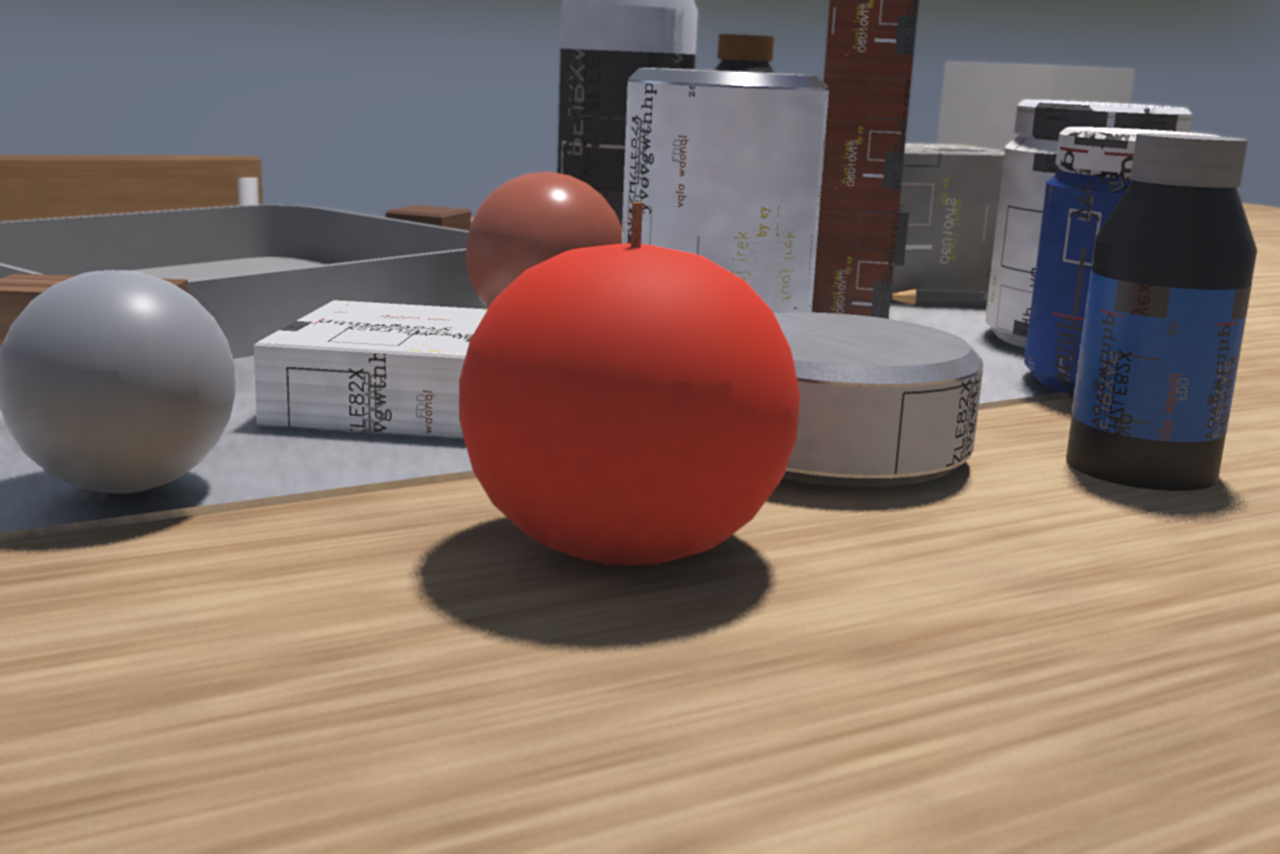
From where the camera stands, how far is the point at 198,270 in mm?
649

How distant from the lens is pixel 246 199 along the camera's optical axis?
5.973 ft

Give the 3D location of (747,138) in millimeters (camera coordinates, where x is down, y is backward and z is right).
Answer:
(-100, -454, 37)

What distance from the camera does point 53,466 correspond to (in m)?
0.32

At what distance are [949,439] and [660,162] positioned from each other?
158mm

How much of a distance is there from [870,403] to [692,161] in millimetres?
141

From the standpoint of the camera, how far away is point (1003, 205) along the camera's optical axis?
0.56 m

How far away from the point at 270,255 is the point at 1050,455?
0.45m

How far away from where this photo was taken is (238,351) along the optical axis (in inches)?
19.11

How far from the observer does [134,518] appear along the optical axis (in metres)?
0.32

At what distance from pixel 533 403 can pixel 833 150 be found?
0.974 ft

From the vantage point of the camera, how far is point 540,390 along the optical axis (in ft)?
0.90

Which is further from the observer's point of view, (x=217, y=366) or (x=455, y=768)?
(x=217, y=366)

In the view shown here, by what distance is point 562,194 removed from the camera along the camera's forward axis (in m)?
0.52

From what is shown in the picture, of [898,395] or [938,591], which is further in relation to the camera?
[898,395]

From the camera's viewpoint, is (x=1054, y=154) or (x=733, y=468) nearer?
(x=733, y=468)

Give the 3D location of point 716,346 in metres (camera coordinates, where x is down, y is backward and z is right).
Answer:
(-0.017, -0.277, 0.016)
